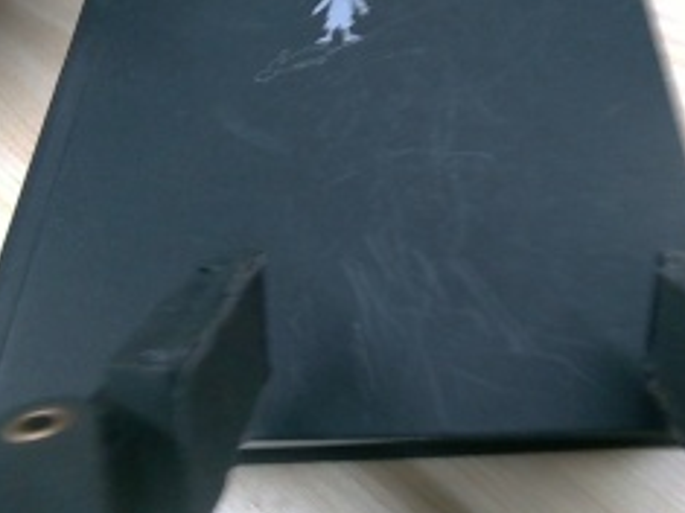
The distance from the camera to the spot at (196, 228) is 16.6 centimetres.
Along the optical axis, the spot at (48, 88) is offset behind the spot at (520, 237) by 6.6 centimetres.
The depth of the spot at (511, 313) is 13.2 centimetres.
